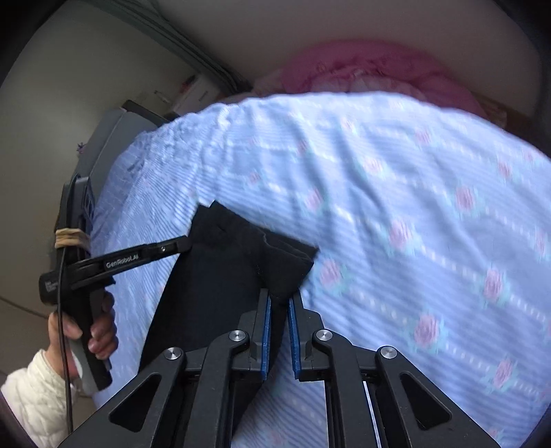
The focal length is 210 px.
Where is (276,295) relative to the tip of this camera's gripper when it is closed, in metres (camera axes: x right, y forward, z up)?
(-0.003, 0.035, -0.011)

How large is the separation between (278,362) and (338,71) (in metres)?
0.967

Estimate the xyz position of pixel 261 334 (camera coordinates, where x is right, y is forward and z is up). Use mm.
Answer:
(-7, 81, -41)

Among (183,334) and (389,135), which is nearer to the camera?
(389,135)

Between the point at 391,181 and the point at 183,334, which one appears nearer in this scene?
the point at 391,181

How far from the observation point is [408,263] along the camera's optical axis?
0.127 metres

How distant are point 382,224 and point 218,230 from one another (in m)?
0.172

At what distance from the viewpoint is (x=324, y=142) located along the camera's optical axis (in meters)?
0.206

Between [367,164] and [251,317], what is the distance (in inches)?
6.24

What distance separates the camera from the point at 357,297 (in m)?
0.140

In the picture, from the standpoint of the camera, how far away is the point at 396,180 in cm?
15.1

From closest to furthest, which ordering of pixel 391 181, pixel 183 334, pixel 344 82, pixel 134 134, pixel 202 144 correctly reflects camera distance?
pixel 391 181 → pixel 183 334 → pixel 202 144 → pixel 344 82 → pixel 134 134

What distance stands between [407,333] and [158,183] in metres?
0.560

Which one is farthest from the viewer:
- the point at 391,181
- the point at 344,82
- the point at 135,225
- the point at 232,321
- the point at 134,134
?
the point at 134,134

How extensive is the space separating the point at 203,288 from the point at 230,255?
0.050 metres

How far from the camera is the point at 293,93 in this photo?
90.8cm

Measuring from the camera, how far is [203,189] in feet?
0.998

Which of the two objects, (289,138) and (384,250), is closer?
(384,250)

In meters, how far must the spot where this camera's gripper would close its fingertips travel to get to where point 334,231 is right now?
0.071

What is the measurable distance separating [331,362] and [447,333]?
9.9 centimetres

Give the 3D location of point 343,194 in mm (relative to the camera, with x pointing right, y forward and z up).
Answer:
(56, 175, 36)

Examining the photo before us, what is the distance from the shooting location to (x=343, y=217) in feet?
0.550

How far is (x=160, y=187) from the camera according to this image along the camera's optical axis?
1.430ft

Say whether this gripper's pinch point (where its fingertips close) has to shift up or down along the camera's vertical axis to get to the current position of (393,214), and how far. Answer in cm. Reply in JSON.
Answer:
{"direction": "up", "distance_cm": 5.3}

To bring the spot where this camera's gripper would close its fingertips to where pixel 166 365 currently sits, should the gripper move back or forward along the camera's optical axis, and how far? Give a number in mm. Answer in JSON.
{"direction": "back", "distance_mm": 72}

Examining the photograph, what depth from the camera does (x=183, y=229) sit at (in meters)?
0.299

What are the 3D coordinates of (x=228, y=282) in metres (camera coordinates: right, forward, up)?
(-0.050, 0.204, -0.046)
